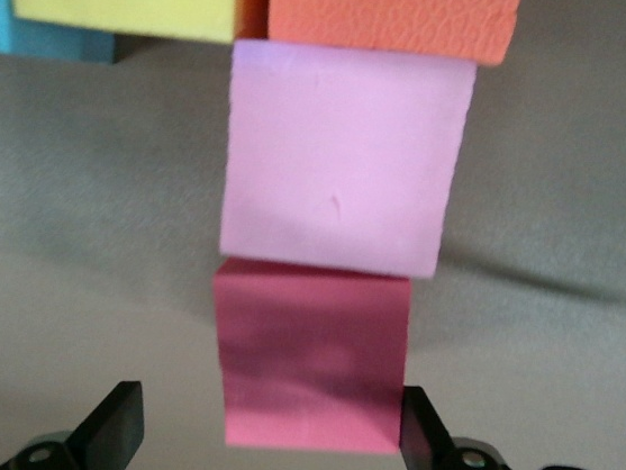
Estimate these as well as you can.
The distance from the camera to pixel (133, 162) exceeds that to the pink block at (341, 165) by 62 millimeters.
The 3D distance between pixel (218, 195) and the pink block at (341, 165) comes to 79 millimeters.
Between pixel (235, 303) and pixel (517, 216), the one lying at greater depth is pixel (517, 216).
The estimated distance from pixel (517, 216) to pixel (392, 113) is 91 millimeters.
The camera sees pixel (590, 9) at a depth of 157 millimeters.
